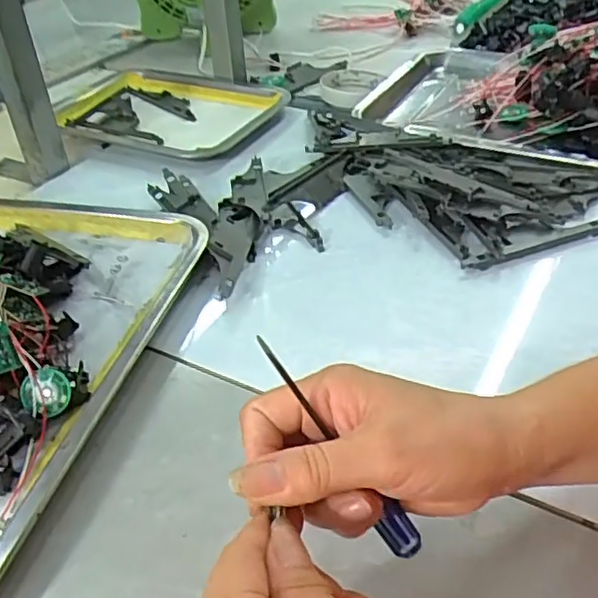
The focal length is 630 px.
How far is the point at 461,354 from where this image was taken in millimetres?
414

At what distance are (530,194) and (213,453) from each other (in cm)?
34.9

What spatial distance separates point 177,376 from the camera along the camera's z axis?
16.42 inches

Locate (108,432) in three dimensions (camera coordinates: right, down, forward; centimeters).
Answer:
(-11.4, 8.0, 38.0)

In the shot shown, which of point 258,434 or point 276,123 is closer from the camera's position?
point 258,434

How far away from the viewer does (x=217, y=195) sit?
58.2 cm

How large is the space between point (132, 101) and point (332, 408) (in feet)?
2.033

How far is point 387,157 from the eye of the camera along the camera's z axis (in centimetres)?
56.4

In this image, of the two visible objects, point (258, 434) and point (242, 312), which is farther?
point (242, 312)

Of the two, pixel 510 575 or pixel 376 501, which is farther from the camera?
pixel 510 575

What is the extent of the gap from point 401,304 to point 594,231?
178 millimetres

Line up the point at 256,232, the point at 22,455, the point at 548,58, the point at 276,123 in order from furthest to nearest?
the point at 276,123 → the point at 548,58 → the point at 256,232 → the point at 22,455

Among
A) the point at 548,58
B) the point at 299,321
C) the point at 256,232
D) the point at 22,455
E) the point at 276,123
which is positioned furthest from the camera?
the point at 276,123

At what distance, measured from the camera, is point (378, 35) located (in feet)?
3.158

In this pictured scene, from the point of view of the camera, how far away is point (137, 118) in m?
0.724

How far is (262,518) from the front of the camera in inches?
9.49

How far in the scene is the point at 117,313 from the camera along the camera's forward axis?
46.2 cm

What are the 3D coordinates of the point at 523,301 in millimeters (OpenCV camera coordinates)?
(160, 2, 451)

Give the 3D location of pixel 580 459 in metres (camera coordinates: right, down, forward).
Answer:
(0.123, 0.070, 0.277)

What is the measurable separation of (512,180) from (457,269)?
0.126m

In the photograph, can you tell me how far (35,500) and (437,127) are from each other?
54.1 cm

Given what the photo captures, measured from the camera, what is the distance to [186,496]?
0.345m

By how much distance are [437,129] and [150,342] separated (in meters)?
0.409
